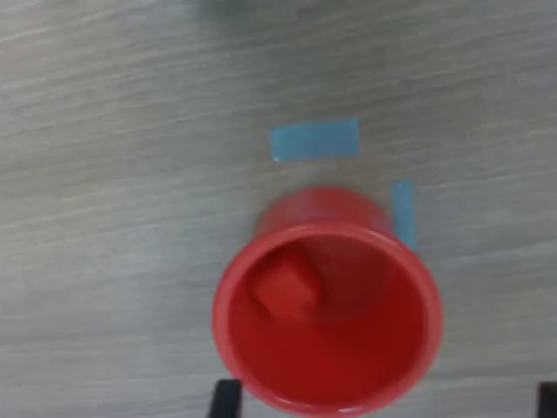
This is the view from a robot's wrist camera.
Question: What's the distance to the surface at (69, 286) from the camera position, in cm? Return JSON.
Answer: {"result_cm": 30.7}

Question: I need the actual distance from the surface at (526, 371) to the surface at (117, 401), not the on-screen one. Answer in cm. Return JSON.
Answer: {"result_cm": 24.6}

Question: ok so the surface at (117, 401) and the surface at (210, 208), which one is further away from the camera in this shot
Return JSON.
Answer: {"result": "surface at (117, 401)"}

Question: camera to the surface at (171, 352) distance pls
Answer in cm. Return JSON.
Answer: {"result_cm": 32.0}

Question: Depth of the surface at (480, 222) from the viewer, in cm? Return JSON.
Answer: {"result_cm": 27.7}

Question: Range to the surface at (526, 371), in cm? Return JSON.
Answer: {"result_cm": 30.9}

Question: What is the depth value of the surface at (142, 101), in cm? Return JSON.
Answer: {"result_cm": 26.5}

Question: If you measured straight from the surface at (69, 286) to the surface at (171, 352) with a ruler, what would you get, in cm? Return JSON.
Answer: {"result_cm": 7.1}

